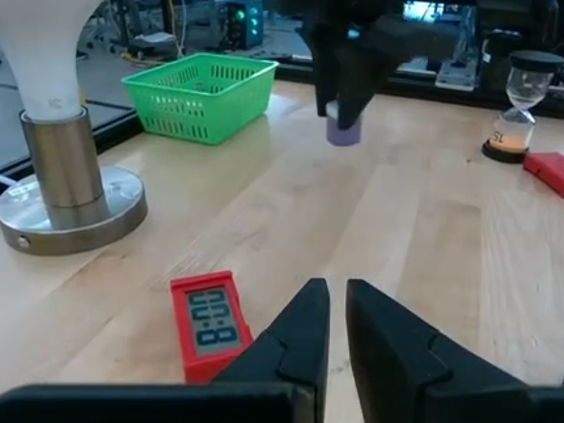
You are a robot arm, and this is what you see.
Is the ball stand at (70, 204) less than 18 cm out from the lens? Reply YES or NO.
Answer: NO
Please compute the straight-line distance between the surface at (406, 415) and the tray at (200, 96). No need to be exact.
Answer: 38 cm
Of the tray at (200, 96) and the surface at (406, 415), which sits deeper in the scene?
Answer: the tray at (200, 96)
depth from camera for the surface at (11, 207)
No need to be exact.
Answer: 29 cm
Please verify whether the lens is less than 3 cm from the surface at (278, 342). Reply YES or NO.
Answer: NO
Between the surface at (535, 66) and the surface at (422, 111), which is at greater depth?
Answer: the surface at (422, 111)
